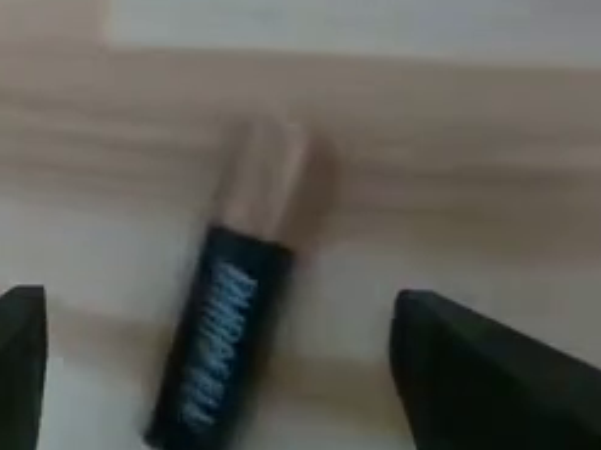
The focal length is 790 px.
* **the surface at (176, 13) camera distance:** 12.3 centimeters
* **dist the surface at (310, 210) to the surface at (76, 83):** 4.4 centimeters
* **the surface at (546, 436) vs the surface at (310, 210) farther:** the surface at (310, 210)
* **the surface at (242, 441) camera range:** 11.7 centimeters
